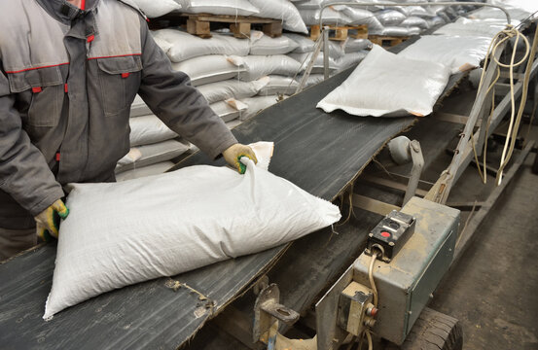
For the electrical cable located at (514,116) versus the jacket sleeve located at (180,101), closer to the camera is the jacket sleeve.
Going straight from the jacket sleeve located at (180,101) to the metal electrical box located at (412,269) covers 0.94 m.
In camera coordinates, the white sack located at (175,227) has a depth of 1.50 m.
Of the two, pixel (64,30) and the metal electrical box located at (412,269), the one nearest the camera is the metal electrical box located at (412,269).
Of pixel (394,121) and pixel (254,46), the more remote from the camera is pixel (254,46).
The camera is separated from pixel (198,243) by 1.51 m.
Taking depth into account, the electrical cable located at (514,116) and the white sack located at (175,227) are 1.74 m apart.
